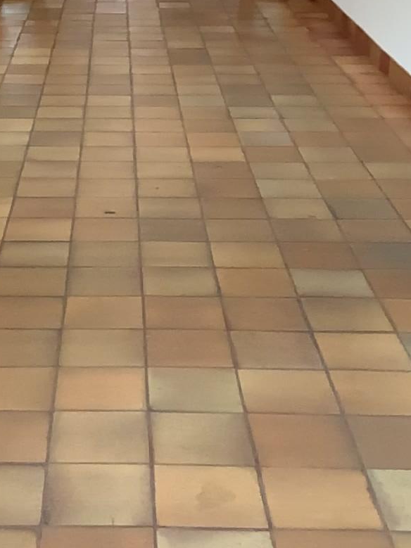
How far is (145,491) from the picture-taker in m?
2.63

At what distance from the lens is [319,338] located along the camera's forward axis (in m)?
3.40

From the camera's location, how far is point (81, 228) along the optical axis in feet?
13.7

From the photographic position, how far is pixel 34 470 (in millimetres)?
2687

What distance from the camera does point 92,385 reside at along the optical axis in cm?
307

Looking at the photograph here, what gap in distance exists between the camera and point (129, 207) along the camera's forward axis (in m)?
4.39

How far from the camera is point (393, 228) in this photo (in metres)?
4.27

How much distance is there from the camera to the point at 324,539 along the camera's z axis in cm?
249
